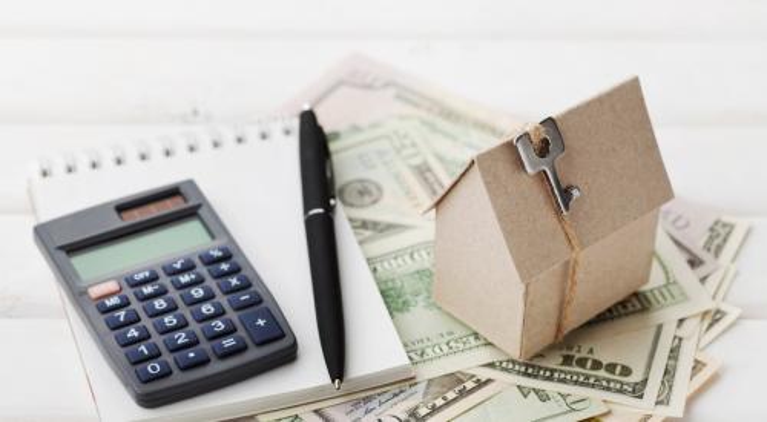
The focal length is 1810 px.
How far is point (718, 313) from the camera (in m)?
0.723
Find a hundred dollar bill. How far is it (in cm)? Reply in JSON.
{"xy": [595, 365], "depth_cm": 69.2}
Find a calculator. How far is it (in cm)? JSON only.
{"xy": [167, 293], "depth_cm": 69.9}
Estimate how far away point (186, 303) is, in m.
0.694
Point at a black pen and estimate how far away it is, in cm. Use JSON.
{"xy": [321, 241], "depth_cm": 73.1}
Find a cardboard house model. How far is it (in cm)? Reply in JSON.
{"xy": [533, 238], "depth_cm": 66.2}
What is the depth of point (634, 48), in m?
0.925
